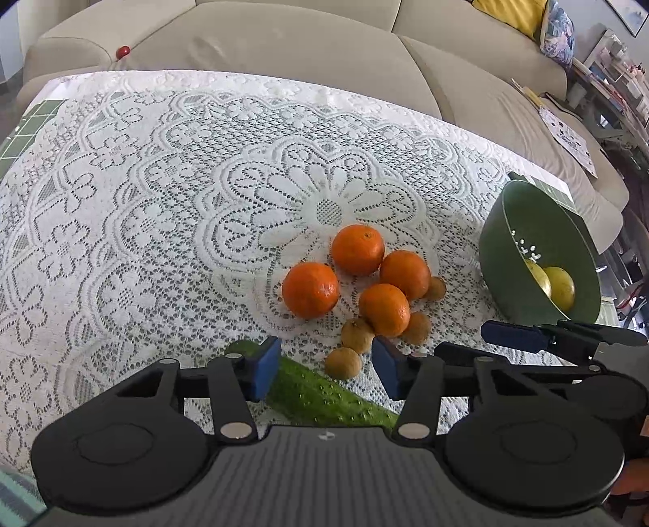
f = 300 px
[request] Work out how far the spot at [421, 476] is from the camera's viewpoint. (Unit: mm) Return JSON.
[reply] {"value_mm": 47}
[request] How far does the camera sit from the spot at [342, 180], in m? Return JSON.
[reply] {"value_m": 0.338}
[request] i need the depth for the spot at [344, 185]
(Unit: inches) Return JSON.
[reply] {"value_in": 13.2}
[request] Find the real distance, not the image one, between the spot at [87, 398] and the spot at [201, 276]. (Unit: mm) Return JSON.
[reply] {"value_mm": 146}
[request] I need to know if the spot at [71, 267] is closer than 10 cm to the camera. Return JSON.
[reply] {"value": false}
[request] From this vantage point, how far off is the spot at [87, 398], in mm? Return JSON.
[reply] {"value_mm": 165}
